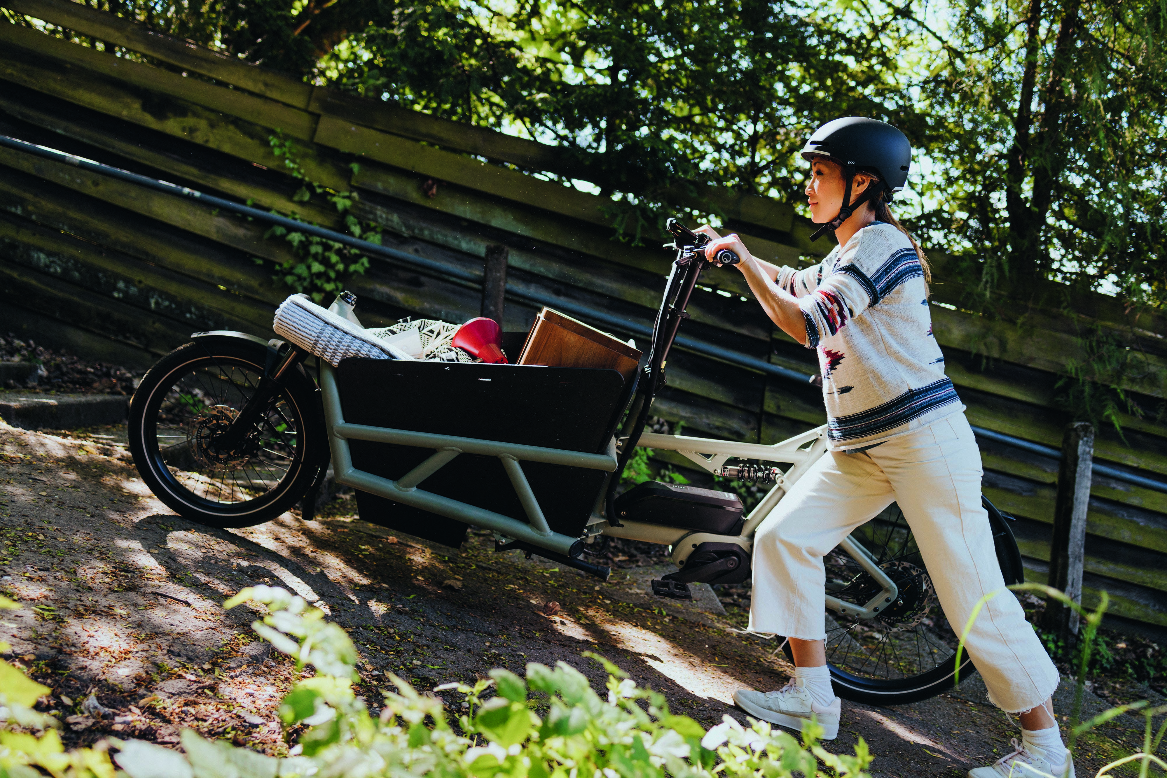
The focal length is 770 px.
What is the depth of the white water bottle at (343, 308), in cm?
310.9
